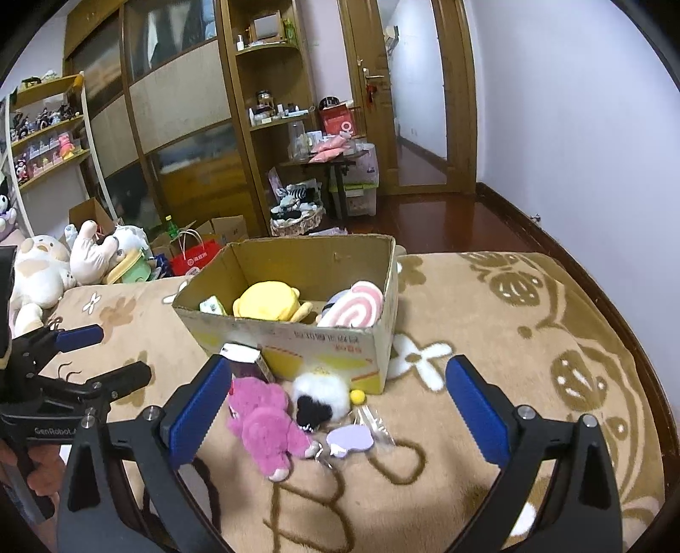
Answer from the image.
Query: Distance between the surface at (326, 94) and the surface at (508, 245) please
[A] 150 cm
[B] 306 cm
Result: A
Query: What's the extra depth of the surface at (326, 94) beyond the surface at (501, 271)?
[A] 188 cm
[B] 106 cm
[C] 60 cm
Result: B
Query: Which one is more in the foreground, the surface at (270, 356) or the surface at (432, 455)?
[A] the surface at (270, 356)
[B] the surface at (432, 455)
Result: B
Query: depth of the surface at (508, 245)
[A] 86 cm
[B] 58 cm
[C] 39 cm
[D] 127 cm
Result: D
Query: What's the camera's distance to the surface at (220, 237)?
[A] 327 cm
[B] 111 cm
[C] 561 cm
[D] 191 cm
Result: B
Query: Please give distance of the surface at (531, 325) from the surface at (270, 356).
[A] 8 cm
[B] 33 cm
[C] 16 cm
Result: B
